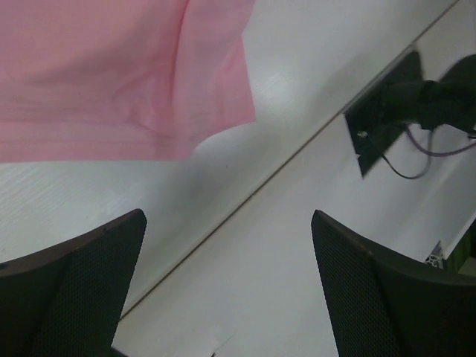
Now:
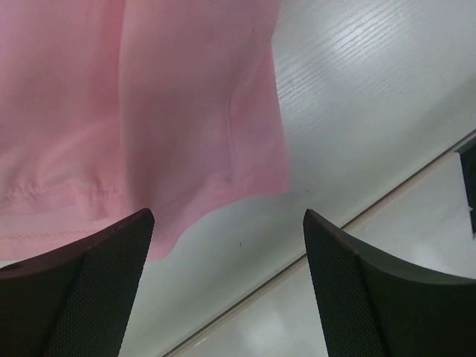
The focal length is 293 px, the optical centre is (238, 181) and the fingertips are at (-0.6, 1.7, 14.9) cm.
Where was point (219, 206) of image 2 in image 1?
[216, 131]
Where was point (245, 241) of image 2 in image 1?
[230, 163]
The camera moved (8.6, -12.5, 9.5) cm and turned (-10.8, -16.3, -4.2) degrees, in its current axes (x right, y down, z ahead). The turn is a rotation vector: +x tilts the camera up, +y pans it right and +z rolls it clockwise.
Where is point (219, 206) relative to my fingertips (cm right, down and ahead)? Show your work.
In image 1: (216, 131)
Lens distortion: small
Without the rotation = (216, 131) rotated by (10.8, 16.3, 4.2) degrees = (308, 71)
Disparity in y = 71 - 206 = -135 px
Pixels from centre = 71 - 181 = -110 px
Depth = (focal length × move down - pixels from centre × move ahead) / disparity = (293 × (-12.5) - (-110) × 9.5) / (-135) = (-3662.5 - (-1045)) / (-135) = -2617.5 / (-135) = 19.4 cm
Right of the camera = (x - centre x) × depth / focal length = (219 - 238) × 19.4 / 293 = -1.3 cm
Down from the camera = (y - centre y) × depth / focal length = (206 - 181) × 19.4 / 293 = 1.7 cm
Offset = (right, down, depth) - fingertips = (-1.3, 1.7, 19.4) - (-0.6, 1.7, 14.9) = (-0.7, 0.0, 4.5) cm
If I closed now, would that point be between the fingertips? no
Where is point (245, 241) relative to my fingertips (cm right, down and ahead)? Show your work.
In image 1: (230, 163)
Lens distortion: small
Without the rotation = (230, 163) rotated by (10.8, 16.3, 4.2) degrees = (320, 107)
Disparity in y = 107 - 241 = -134 px
Pixels from centre = 107 - 181 = -74 px
Depth = (focal length × move down - pixels from centre × move ahead) / disparity = (293 × (-12.5) - (-74) × 9.5) / (-134) = (-3662.5 - (-703)) / (-134) = -2959.5 / (-134) = 22.1 cm
Right of the camera = (x - centre x) × depth / focal length = (245 - 238) × 22.1 / 293 = 0.5 cm
Down from the camera = (y - centre y) × depth / focal length = (241 - 181) × 22.1 / 293 = 4.5 cm
Offset = (right, down, depth) - fingertips = (0.5, 4.5, 22.1) - (-0.6, 1.7, 14.9) = (1.1, 2.8, 7.2) cm
If I closed now, would that point be between the fingertips? no
